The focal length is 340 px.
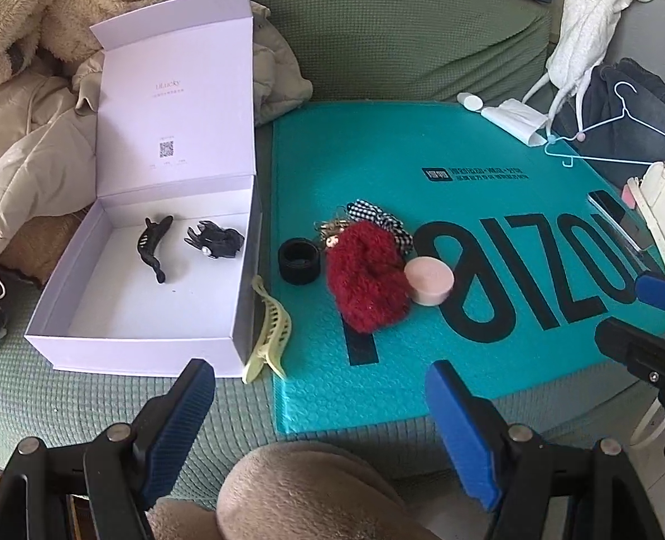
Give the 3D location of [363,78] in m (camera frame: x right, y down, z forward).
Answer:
(0.076, -0.450, 0.719)

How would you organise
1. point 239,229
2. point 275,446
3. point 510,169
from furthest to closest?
1. point 510,169
2. point 239,229
3. point 275,446

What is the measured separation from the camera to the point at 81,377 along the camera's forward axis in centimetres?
26.5

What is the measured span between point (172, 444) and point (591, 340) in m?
0.389

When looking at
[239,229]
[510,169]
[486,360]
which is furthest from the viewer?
[510,169]

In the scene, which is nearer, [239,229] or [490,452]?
[490,452]

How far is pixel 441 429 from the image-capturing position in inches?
3.81

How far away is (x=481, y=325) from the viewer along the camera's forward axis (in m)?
0.311

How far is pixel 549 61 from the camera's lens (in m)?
0.629

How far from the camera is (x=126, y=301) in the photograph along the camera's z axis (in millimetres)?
331

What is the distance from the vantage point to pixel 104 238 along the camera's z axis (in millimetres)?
391

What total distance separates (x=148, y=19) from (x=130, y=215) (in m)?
0.278

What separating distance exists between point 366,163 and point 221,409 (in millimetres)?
404

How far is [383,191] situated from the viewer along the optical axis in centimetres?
45.9

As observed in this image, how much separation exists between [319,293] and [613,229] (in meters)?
0.488

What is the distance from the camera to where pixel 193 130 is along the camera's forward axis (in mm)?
375

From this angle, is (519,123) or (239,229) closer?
(239,229)

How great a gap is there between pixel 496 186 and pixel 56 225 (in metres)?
0.642

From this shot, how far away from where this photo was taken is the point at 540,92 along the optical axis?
732 millimetres

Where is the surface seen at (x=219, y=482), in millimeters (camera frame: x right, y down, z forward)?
(-101, 194, 257)

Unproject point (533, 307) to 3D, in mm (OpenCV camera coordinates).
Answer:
(216, 40, 324)

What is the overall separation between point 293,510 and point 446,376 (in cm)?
15.1

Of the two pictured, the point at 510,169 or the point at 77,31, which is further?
the point at 510,169
